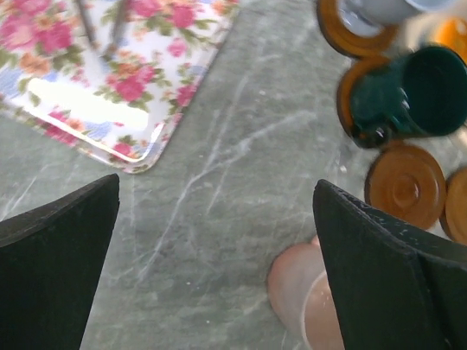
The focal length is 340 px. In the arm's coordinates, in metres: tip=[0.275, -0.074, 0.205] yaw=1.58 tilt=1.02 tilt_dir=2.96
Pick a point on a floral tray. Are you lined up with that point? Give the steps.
Floral tray: at (169, 22)
Where the gripper would land if lowered vertically: (166, 182)
Gap right in the image: about -0.003 m
Gap up in the image: about 0.159 m
Image right, in the arm's axes = (cos(yaw), sin(yaw)) = (cos(1.58), sin(1.58)) = (-0.009, 1.000)
Image up, in the arm's axes = (-sin(yaw), cos(yaw)) = (-1.000, -0.009)
Move = gap right * image right + gap up * image up = -0.003 * (-0.009, 1.000) + 0.159 * (-1.000, -0.009) = (-0.159, -0.004) m
Goal = tip + move = (0.275, -0.074) + (-0.159, -0.004) = (0.116, -0.078) m
Length of the move = sqrt((-0.159)^2 + (-0.004)^2) = 0.159 m
Lined up (within 0.02 m)? 0.159 >= 0.02, so no
